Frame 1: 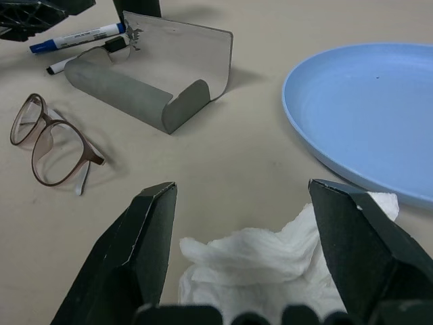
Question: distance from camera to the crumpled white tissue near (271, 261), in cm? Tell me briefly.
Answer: Depth: 12.9 cm.

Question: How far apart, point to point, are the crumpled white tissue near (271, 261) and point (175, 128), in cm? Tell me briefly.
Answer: Straight line: 13.3 cm.

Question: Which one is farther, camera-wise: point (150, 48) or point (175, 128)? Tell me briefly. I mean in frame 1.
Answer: I think point (150, 48).

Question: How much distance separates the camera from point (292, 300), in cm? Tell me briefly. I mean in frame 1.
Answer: I'd estimate 11.9 cm.

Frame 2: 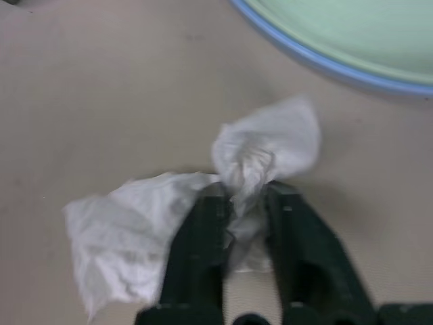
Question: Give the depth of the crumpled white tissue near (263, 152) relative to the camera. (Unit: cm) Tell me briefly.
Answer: 9.5 cm from the camera.

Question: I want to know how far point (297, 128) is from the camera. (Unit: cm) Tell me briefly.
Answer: It's about 9.4 cm away.

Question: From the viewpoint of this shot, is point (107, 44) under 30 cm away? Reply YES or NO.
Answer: YES

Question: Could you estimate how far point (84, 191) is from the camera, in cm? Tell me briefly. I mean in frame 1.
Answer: Close to 18.6 cm.

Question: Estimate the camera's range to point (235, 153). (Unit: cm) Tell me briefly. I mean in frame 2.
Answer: Looks like 9.6 cm.

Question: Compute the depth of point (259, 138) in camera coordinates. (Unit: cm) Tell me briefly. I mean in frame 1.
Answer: The depth is 20.0 cm.

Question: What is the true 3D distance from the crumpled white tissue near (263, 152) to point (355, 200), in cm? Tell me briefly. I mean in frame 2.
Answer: I'd say 4.0 cm.

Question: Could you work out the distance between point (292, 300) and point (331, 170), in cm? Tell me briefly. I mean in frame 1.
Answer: Around 9.0 cm, point to point.

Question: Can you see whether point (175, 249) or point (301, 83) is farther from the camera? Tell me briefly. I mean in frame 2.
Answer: Point (301, 83) is more distant.

